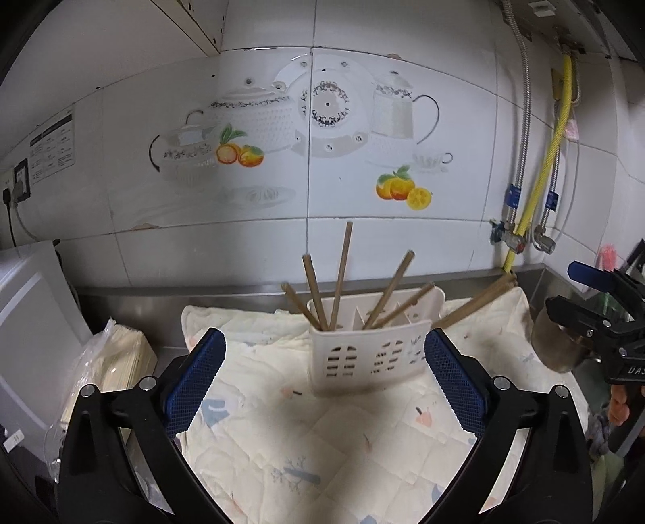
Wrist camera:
closer one (the point at [321, 461], the point at [286, 104])	the point at [321, 461]
the holder near [369, 357] z-depth	29.7cm
the point at [501, 125] distance from viewpoint	32.2cm
depth to the point at [426, 402]	31.6cm
viewer distance to the point at [243, 306]	37.0cm
depth reading for the point at [465, 82]	28.2cm
